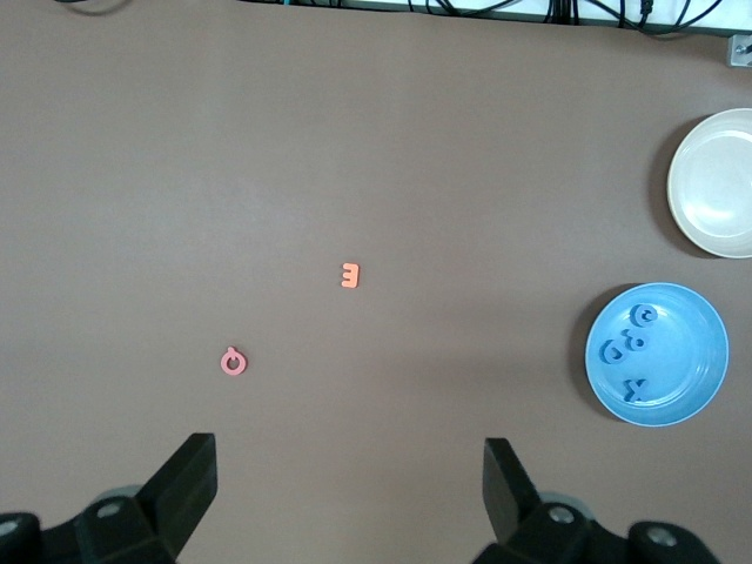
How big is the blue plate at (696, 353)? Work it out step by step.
Actual span: about 20.0 cm
Edge pixels: (605, 406), (708, 302)
Span in pixels = sqrt((708 - 605)^2 + (406 - 302)^2) = 146 px
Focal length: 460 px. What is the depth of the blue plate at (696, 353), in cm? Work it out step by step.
Depth = focal length * actual span / span in pixels = 460 * 20.0 / 146 = 63.0 cm
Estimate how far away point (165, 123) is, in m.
0.607
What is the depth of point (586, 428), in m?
0.644
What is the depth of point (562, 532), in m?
0.098
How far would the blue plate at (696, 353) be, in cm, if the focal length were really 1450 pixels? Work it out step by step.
Depth = focal length * actual span / span in pixels = 1450 * 20.0 / 146 = 198.6 cm
